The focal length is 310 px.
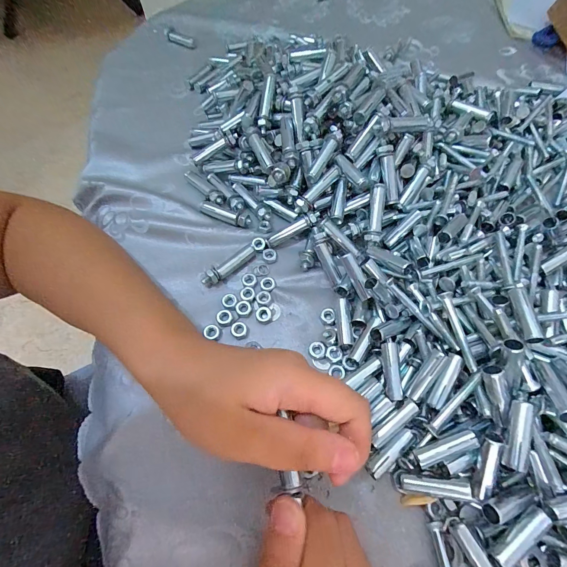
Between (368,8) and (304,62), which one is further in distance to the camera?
(368,8)

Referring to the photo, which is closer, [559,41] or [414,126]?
[414,126]

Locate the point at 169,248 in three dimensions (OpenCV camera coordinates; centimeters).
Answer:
(-10.6, -3.3, 29.1)

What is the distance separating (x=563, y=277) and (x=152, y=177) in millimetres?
410

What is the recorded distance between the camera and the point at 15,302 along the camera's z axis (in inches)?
37.39

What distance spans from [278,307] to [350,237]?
92 millimetres

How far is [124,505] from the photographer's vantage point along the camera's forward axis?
20.3cm

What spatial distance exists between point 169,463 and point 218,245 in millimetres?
178

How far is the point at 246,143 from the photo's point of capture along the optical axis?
0.31 metres

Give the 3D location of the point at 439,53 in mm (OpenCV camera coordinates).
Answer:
(230, -339, 459)

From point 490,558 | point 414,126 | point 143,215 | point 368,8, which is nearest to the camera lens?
point 490,558

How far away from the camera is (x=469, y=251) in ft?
0.81

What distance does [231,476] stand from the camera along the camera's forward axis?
0.689 feet

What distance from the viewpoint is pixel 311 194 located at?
0.28 metres

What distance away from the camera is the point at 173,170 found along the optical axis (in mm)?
339

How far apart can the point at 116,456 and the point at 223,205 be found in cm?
22.6

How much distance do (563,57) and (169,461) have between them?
0.69m

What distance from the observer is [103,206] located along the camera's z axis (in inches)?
12.35

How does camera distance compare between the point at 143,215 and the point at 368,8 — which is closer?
the point at 143,215

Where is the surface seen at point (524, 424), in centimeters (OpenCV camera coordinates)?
(14.4, 8.4, 18.6)

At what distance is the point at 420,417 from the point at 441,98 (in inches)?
12.14

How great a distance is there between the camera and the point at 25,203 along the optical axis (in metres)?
0.26

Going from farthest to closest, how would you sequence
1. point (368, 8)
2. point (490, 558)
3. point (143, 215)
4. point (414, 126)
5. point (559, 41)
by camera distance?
point (368, 8), point (559, 41), point (143, 215), point (414, 126), point (490, 558)
